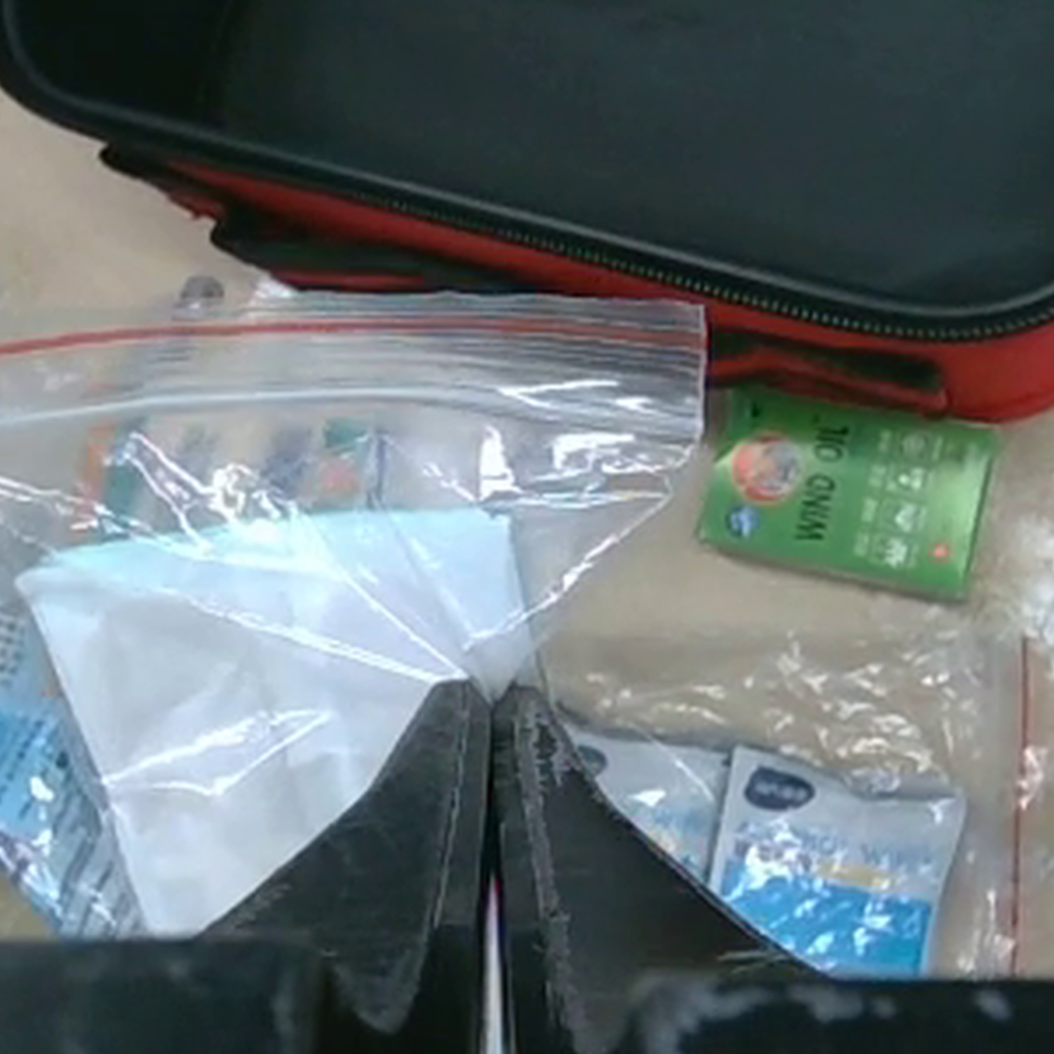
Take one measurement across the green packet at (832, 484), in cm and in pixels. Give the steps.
Physical size ≈ 5.5 cm
Edge pixels: (718, 460), (978, 516)
Size in the image = √((978 - 718)² + (516 - 460)²) = 266 px
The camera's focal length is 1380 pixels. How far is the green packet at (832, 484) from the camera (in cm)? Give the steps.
Distance = focal length · physical size / size in the image = 1380 · 5.5 / 266 = 28.5 cm
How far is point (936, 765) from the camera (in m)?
0.290
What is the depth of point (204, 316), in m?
0.369
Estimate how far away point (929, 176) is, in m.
0.294
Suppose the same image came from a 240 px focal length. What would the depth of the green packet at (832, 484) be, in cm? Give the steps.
Distance = focal length · physical size / size in the image = 240 · 5.5 / 266 = 5.0 cm
